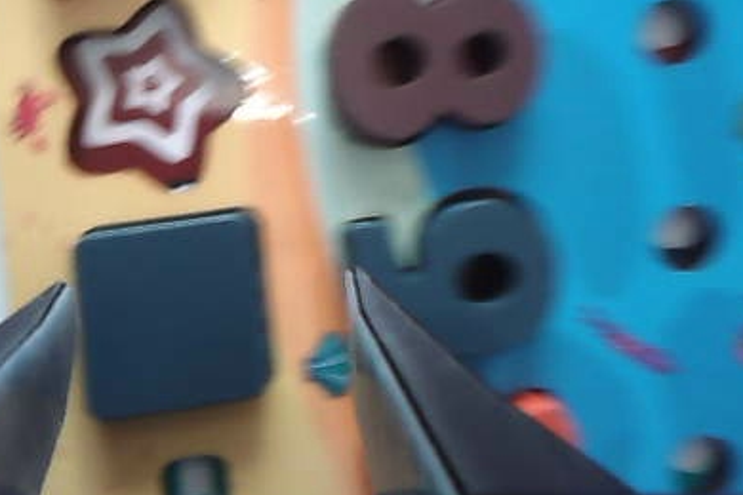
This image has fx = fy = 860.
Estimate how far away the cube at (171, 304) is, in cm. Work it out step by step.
Real span ≈ 3.2 cm
Edge pixels: (160, 220), (186, 410)
Apparent span = sqrt((186 - 160)^2 + (410 - 220)^2) = 192 px
Distance from the camera = focal length * real span / apparent span = 860 * 3.2 / 192 = 14.3 cm
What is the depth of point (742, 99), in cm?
16.9
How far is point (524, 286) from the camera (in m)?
0.16
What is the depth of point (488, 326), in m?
0.16
